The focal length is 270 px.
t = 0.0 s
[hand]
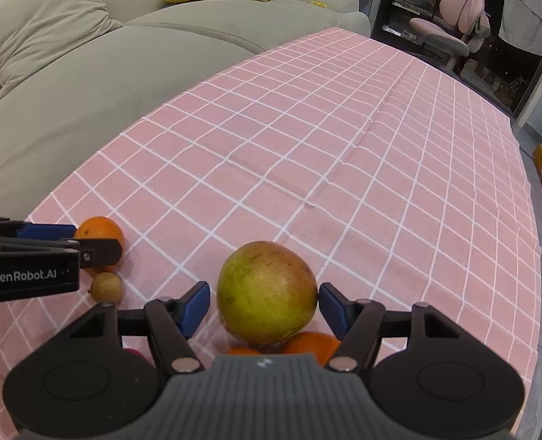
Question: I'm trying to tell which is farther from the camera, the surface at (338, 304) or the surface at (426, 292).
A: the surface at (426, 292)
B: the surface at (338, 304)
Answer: A

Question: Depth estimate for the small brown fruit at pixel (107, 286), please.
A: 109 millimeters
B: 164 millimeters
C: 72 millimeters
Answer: B

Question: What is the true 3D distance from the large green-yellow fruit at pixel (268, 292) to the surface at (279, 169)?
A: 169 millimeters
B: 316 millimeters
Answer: A

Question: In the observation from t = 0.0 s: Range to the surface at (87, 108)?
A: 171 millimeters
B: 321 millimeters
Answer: B

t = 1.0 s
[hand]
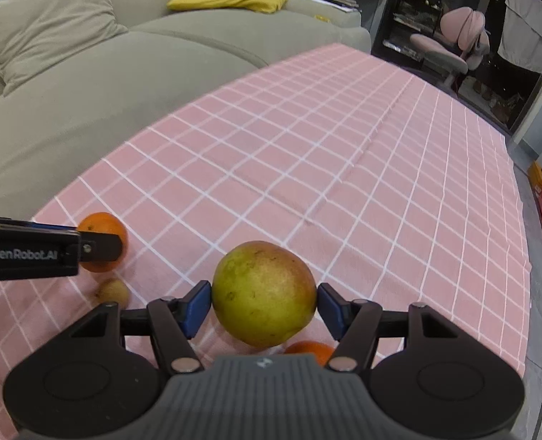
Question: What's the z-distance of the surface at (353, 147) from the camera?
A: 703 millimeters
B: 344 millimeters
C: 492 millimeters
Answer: B

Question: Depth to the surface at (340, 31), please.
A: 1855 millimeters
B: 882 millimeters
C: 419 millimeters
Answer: B

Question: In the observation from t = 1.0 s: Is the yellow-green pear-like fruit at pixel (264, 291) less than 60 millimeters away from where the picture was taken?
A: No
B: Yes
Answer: A

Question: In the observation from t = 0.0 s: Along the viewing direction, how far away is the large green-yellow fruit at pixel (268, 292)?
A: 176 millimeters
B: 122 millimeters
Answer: B

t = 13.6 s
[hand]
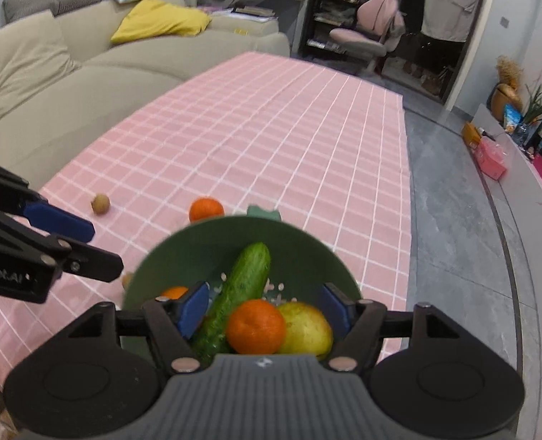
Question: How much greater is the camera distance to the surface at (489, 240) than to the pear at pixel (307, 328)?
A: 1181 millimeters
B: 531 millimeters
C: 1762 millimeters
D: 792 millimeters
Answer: D

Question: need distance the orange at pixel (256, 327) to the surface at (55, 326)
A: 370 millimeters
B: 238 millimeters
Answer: B

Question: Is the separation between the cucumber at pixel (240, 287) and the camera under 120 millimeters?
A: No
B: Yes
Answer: A

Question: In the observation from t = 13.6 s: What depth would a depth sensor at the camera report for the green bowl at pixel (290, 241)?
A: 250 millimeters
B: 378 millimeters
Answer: A

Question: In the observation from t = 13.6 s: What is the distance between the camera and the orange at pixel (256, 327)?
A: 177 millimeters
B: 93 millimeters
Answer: A

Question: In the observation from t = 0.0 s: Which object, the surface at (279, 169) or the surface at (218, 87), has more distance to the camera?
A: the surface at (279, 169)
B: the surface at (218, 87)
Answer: B

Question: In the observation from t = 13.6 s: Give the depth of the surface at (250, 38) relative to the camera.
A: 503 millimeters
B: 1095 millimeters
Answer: B

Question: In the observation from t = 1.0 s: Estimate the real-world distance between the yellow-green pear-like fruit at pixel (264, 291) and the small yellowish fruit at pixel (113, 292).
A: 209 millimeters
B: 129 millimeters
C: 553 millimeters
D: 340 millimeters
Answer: B

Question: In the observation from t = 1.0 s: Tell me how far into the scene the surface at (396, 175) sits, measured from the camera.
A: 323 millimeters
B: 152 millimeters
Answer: A

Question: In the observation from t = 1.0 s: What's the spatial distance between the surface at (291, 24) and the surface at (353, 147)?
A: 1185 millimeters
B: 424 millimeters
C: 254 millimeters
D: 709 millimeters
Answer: D

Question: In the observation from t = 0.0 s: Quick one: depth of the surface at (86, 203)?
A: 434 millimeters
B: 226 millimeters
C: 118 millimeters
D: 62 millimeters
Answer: B

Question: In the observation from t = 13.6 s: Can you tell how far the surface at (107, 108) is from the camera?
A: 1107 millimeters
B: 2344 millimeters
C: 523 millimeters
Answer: C

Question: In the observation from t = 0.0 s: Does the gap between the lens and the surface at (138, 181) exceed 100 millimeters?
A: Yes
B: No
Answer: A

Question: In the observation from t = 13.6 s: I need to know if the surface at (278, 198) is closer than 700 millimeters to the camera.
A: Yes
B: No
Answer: A

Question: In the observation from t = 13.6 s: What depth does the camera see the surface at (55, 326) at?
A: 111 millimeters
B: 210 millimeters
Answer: B

